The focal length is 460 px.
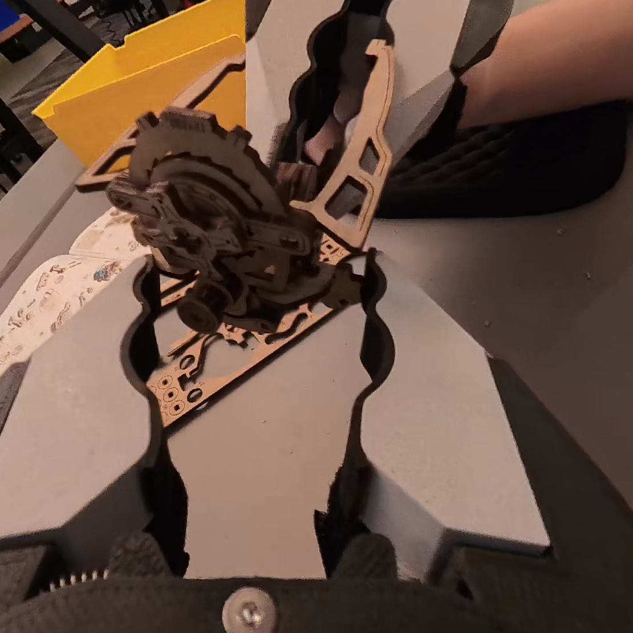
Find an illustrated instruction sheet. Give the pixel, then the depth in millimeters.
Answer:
[49, 312], 379 millimeters

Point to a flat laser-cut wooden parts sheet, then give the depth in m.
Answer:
(232, 353), 0.291 m

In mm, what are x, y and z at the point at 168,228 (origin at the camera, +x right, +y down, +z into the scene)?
(-38, -22, 110)

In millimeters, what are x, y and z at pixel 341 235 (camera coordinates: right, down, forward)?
(5, -19, 107)

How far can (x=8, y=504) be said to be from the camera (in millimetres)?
62

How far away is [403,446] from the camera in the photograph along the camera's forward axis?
0.08 metres

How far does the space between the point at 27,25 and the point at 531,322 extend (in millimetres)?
2538

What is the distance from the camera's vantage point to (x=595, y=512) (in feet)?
0.23

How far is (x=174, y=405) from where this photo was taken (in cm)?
27.1

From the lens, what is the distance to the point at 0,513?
0.06m

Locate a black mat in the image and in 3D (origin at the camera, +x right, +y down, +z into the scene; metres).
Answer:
[511,163], at (0.118, -0.097, 0.300)

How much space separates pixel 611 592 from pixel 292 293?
8.4 centimetres

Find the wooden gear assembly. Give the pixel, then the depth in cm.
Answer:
(209, 217), 10.5 cm

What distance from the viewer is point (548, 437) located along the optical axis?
0.265ft

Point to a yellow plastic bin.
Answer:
(155,98)

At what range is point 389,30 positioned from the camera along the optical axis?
0.492 ft

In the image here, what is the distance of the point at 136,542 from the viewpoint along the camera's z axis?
0.196ft

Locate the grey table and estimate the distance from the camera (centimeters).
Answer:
(547, 329), 24.0 centimeters
